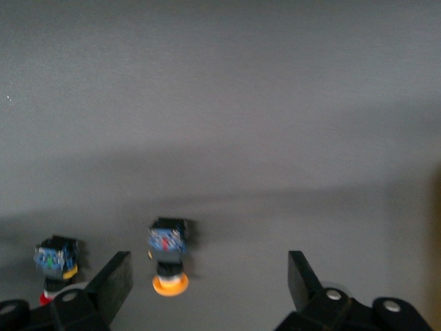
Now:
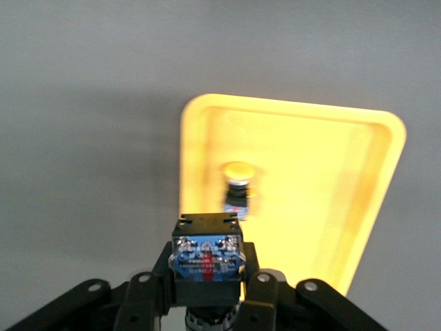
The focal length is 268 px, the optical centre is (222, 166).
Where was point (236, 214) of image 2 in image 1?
moved
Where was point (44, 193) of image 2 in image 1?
[234, 311]
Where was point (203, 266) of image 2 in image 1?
moved
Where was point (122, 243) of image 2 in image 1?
out of view
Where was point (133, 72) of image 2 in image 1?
[364, 139]
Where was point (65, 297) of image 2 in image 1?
on the gripper
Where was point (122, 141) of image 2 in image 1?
[346, 227]
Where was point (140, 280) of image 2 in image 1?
on the gripper
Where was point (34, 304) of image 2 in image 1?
out of view
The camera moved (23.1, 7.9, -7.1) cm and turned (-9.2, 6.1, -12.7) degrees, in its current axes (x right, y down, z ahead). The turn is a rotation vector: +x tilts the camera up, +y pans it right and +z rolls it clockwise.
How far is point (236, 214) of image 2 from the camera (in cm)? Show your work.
Same point in image 1: it moved, so can't triangulate
Depth ~ 15.3 cm
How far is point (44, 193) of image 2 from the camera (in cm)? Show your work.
Same point in image 1: (234, 311)
Lens distortion: small
With the camera's turn undone = (234, 311) rotated by (9.2, -6.1, 12.7) degrees = (180, 257)
Parallax in x = 180 - 44 = 136 px
Pixels from centre = 180 - 222 = -42 px
Depth = (focal length * move right - pixels from centre * move ahead) / parallax = (268 * 23.1 - (-42) * (-7.1)) / 136 = (6190.8 - 298.2) / 136 = 5892.6 / 136 = 43.3 cm
